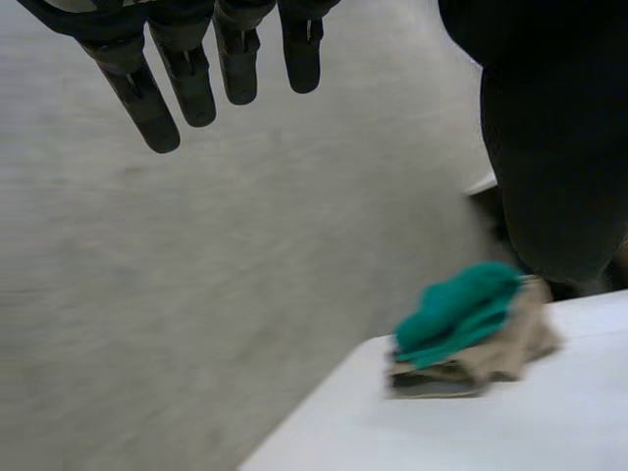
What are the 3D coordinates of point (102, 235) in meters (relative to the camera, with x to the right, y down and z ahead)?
(-0.356, -0.005, 0.642)

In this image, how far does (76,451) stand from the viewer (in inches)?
20.99

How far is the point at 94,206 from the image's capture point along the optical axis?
2.126 ft

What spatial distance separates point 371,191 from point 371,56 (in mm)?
608

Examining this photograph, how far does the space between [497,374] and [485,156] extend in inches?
63.06

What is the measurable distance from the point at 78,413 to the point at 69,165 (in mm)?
393

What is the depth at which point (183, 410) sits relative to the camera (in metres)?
0.640

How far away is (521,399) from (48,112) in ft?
2.753

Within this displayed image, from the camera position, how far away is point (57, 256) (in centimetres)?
59.0

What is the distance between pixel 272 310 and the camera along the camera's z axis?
81.8cm

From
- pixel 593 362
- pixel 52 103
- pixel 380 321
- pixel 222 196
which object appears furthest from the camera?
pixel 380 321

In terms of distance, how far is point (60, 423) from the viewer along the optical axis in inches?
20.92

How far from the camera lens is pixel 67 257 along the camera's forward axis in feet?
1.963

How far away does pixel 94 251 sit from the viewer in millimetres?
627

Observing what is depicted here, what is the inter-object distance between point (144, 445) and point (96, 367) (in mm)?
142

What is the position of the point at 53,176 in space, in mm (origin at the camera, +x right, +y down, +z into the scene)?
(-425, -102, 621)

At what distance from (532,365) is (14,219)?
780mm

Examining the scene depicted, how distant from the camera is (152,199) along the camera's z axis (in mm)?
719

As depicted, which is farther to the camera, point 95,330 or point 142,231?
point 142,231

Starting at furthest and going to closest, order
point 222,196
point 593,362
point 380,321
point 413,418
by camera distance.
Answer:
point 380,321
point 222,196
point 413,418
point 593,362

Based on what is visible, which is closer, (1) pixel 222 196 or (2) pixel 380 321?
(1) pixel 222 196

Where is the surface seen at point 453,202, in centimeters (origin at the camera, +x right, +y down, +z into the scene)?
(55.2, -14.4, 152.9)

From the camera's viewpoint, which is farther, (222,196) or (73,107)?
(222,196)
